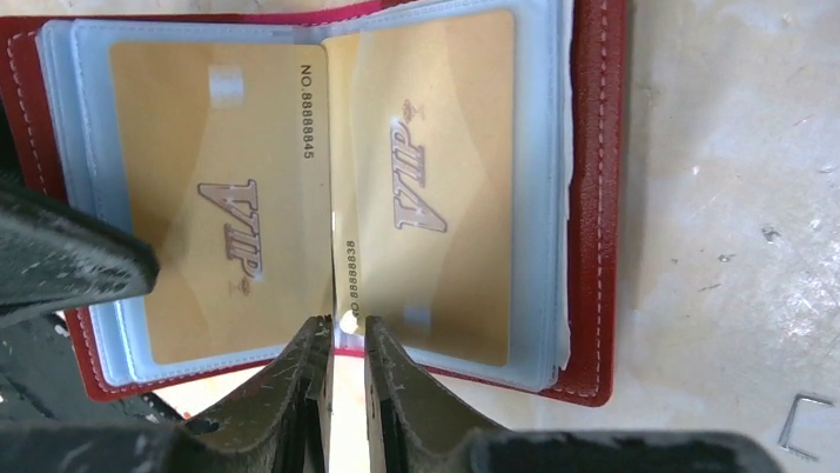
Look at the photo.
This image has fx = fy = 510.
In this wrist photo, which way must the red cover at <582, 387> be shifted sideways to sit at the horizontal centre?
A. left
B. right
A
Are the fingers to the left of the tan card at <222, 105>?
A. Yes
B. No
B
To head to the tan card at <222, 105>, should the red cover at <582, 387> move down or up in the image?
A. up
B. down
A
